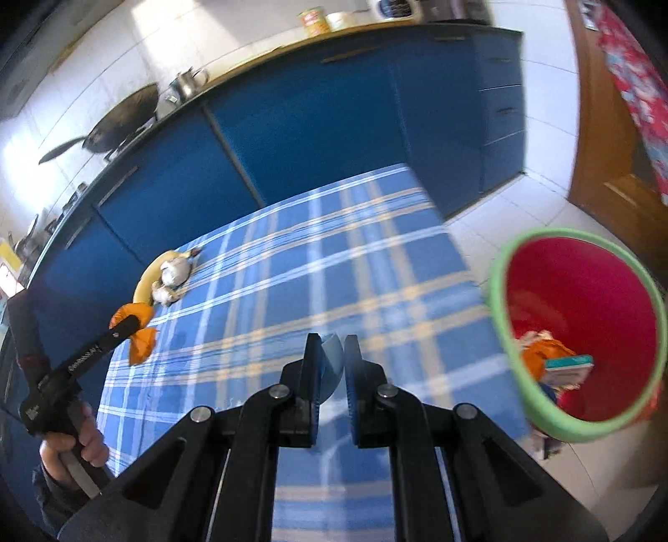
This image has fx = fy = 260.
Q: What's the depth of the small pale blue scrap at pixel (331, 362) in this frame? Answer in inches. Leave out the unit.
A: 4.5
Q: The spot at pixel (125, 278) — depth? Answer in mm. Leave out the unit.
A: 579
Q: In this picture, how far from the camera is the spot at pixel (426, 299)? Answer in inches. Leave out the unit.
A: 8.2
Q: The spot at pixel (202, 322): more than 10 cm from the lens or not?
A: Yes
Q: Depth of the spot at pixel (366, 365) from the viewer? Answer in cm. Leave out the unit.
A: 9.4
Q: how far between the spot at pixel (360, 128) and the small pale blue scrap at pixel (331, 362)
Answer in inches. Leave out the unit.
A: 26.3
